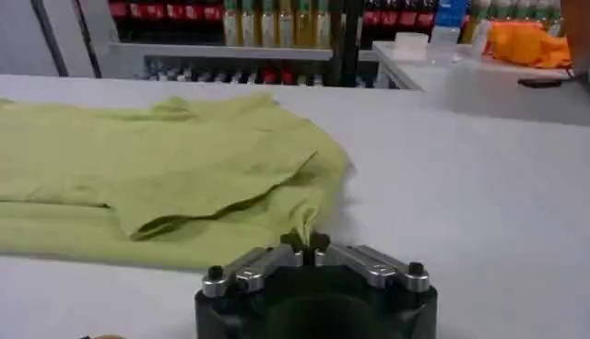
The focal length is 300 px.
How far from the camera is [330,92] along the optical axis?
0.532 m

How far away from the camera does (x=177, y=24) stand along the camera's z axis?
3.801 ft

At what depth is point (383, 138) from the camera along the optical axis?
391 mm

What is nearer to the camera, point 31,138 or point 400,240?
point 400,240

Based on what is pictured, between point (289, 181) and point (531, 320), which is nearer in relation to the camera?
point (531, 320)

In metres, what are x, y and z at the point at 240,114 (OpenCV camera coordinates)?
(-0.080, -0.083, 0.421)

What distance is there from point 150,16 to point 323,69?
28.13 inches

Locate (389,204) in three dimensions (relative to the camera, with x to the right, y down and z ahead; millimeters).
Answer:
(85, 28, 277)

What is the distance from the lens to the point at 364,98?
0.515 m

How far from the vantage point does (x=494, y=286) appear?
0.674 feet

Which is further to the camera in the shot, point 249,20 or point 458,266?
point 249,20

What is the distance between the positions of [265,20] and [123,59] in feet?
2.179

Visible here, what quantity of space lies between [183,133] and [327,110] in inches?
8.44

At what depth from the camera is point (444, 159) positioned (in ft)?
1.147

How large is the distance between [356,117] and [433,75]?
339 mm

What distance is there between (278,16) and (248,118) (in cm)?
89.9

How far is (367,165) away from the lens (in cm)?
33.4

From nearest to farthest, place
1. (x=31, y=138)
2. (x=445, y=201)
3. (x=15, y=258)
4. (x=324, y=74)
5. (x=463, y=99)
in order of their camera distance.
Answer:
(x=15, y=258) → (x=445, y=201) → (x=31, y=138) → (x=463, y=99) → (x=324, y=74)

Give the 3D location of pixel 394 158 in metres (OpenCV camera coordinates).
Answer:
(0.112, -0.018, 0.348)

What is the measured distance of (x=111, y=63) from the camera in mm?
1246

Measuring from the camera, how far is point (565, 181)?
0.318m

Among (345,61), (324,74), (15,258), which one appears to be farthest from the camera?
(324,74)

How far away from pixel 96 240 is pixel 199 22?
114.3 centimetres
